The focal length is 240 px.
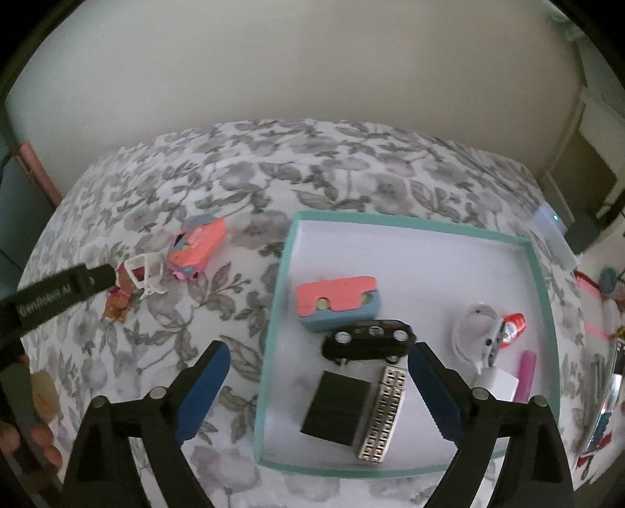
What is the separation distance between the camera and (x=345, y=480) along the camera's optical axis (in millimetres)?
148

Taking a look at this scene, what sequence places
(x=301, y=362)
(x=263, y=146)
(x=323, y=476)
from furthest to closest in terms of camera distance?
1. (x=263, y=146)
2. (x=301, y=362)
3. (x=323, y=476)

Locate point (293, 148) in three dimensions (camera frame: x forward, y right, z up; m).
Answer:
(0.354, -0.037, 0.207)

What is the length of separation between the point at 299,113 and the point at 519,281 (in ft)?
1.645

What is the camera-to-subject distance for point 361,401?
6.11 inches

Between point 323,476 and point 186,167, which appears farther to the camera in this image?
point 186,167

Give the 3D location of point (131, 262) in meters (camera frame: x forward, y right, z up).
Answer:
(0.203, -0.199, 0.013)

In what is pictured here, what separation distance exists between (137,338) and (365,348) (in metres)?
0.248

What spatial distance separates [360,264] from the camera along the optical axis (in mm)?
242

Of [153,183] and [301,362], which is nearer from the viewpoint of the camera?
[301,362]

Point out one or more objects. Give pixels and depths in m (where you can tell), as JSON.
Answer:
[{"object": "floral bedspread", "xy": [320, 184], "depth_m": 0.306}, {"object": "brown doll", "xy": [117, 301], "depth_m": 0.208}, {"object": "plain cream wall", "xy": [297, 67]}, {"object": "small white box", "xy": [549, 223]}, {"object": "dark adapter", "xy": [584, 235]}, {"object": "tray", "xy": [410, 223], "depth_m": 0.237}]

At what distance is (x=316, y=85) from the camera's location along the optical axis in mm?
373

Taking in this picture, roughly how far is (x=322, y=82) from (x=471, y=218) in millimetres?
378

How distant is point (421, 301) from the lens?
8.64 inches

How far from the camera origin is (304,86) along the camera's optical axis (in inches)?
14.83

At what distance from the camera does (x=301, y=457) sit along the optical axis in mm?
159

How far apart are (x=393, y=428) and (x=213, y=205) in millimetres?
330

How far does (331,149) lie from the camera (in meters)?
0.348
